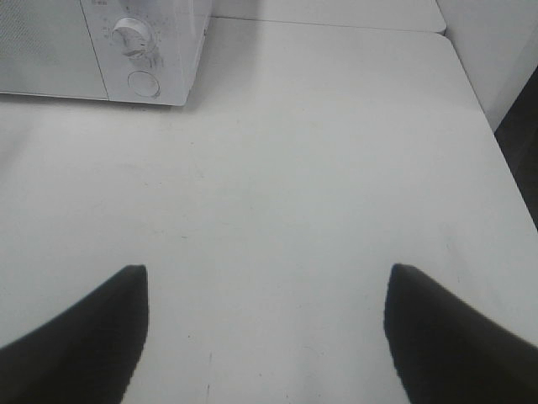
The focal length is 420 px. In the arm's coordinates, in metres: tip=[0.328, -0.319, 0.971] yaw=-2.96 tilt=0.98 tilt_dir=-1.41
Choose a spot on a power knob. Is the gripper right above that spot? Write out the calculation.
Power knob: at (131, 34)
Where the gripper would land: below the picture
Offset right in the picture ≈ -0.126 m
Offset up in the picture ≈ 0.326 m
Picture right, in the arm's axes = (cos(yaw), sin(yaw)) = (cos(-2.96), sin(-2.96)) = (-0.984, -0.181)
Picture up, in the arm's axes = (-sin(yaw), cos(yaw)) = (0.181, -0.984)
Move = offset right × picture right + offset up × picture up = -0.126 × (-0.984, -0.181) + 0.326 × (0.181, -0.984) = (0.183, -0.298) m
Goal = tip + move = (0.328, -0.319) + (0.183, -0.298) = (0.511, -0.617) m
Length of the move = √(0.183² + (-0.298)²) = 0.350 m
Lined up (within 0.02 m)? 0.350 ≥ 0.02, so no
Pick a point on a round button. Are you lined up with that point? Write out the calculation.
Round button: at (143, 82)
Where the gripper would land: below the picture
Offset right in the picture ≈ -0.129 m
Offset up in the picture ≈ 0.337 m
Picture right, in the arm's axes = (cos(yaw), sin(yaw)) = (cos(-2.96), sin(-2.96)) = (-0.984, -0.181)
Picture up, in the arm's axes = (-sin(yaw), cos(yaw)) = (0.181, -0.984)
Move = offset right × picture right + offset up × picture up = -0.129 × (-0.984, -0.181) + 0.337 × (0.181, -0.984) = (0.188, -0.308) m
Goal = tip + move = (0.328, -0.319) + (0.188, -0.308) = (0.516, -0.627) m
Length of the move = √(0.188² + (-0.308)²) = 0.361 m
Lined up (within 0.02 m)? 0.361 ≥ 0.02, so no
